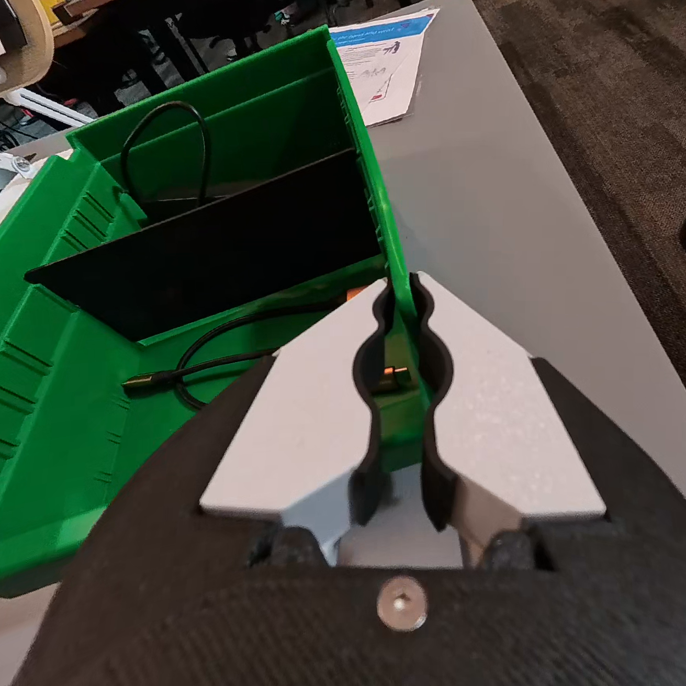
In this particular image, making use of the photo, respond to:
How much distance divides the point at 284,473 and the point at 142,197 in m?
0.353

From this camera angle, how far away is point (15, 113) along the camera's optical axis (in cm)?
318.2

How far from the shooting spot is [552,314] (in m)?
0.206

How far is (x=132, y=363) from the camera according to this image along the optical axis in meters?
0.298

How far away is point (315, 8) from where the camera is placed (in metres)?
3.195

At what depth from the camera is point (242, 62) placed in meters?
0.298

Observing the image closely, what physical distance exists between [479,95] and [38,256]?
0.353 m

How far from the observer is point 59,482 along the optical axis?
0.233 metres

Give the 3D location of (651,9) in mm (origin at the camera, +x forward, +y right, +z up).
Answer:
(1569, 1365, 1480)

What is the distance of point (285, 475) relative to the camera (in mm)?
73

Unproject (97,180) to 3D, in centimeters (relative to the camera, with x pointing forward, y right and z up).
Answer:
(33.1, -17.5, 12.2)

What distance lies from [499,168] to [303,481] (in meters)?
0.290

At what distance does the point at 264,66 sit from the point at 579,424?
0.327 metres

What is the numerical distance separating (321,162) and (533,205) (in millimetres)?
140

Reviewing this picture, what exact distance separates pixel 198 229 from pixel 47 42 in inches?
12.67

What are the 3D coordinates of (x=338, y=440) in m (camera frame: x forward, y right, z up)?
(0.077, 0.000, -0.017)

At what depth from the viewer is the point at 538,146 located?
0.930ft

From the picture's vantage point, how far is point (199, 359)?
0.281 meters
